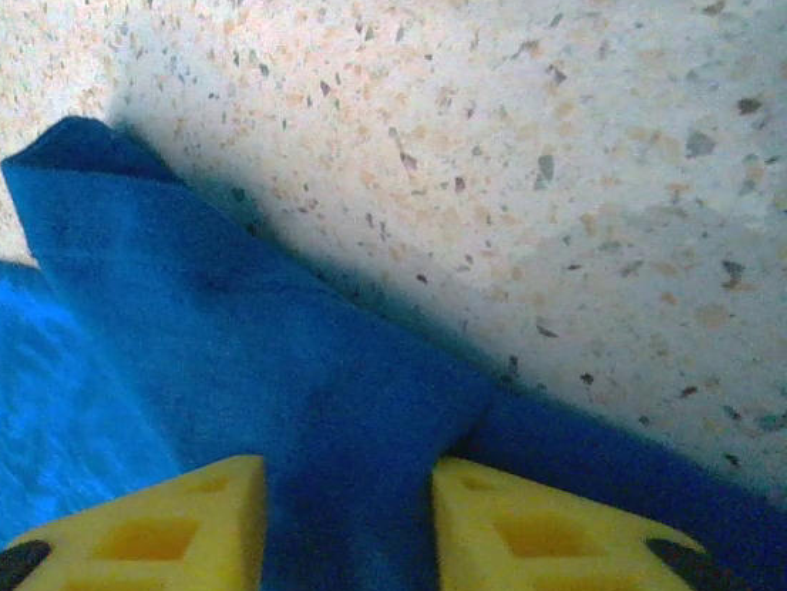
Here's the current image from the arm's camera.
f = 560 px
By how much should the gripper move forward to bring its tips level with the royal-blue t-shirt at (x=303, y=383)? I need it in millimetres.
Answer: Around 9 millimetres to go.
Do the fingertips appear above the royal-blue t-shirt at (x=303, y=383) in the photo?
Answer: No.
